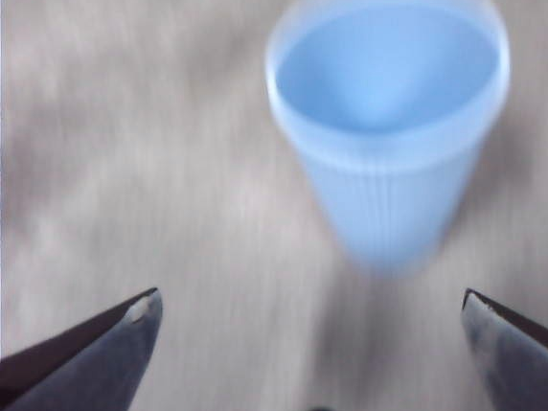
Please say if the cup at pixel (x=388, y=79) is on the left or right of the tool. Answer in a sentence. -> Measured against the claw, the cup at pixel (x=388, y=79) lies right.
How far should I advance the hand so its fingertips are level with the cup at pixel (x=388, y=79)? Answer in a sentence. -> The forward offset of the cup at pixel (x=388, y=79) from the gripper's fingertips along the tool axis is 83 millimeters.
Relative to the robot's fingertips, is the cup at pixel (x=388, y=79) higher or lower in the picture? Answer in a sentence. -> The cup at pixel (x=388, y=79) is higher in the picture.
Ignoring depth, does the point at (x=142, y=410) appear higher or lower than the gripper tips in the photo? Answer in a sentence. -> In the photo, the point at (x=142, y=410) appears lower than the gripper tips.
